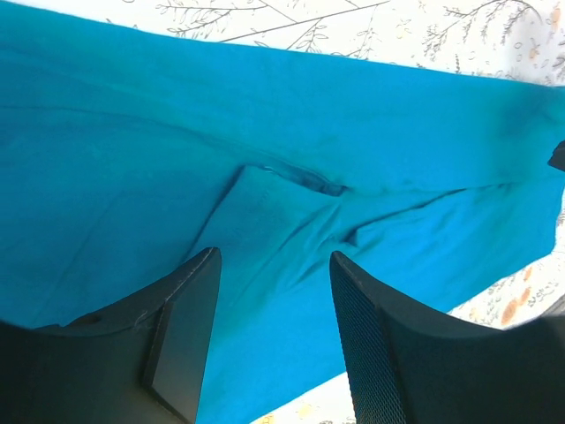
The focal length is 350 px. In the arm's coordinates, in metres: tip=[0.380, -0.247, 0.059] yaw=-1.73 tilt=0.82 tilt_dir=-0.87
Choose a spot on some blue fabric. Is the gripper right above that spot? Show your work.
Blue fabric: pixel (152, 149)
Spot straight below the gripper: (232, 233)
Error right in the picture ≈ -0.036 m
Error up in the picture ≈ 0.045 m
Picture right, in the arm's axes = (cos(yaw), sin(yaw)) = (cos(-1.73), sin(-1.73)) = (-0.159, -0.987)
Picture up, in the arm's axes = (-sin(yaw), cos(yaw)) = (0.987, -0.159)
Move = error right × picture right + error up × picture up = -0.036 × (-0.159, -0.987) + 0.045 × (0.987, -0.159) = (0.050, 0.028) m
New position = tip + move = (0.380, -0.247) + (0.050, 0.028) = (0.430, -0.219) m
Length of the move = √(0.050² + 0.028²) = 0.057 m
Lined up (within 0.02 m)? 0.057 ≥ 0.02, so no
